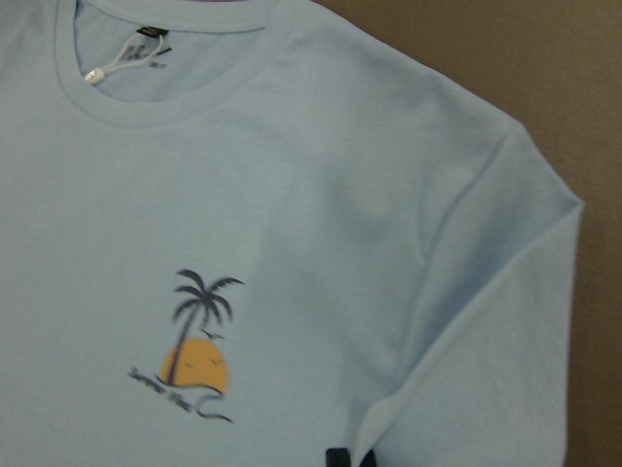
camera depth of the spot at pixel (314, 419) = 20.6 cm
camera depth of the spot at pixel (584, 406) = 18.7 cm
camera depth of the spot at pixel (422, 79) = 24.0 cm
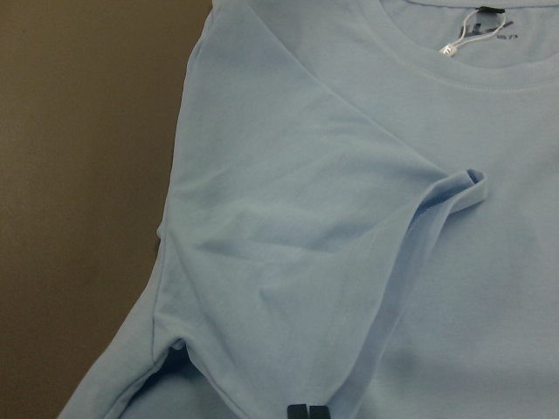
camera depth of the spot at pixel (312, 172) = 24.6 cm
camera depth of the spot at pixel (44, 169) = 26.5 cm
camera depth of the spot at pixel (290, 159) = 25.1 cm
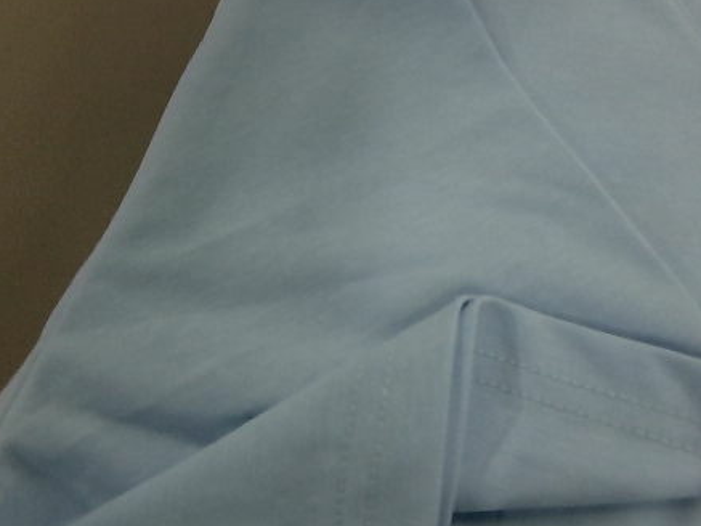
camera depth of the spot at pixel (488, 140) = 20.7 cm
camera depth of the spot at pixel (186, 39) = 22.8 cm
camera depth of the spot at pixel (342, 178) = 20.3 cm
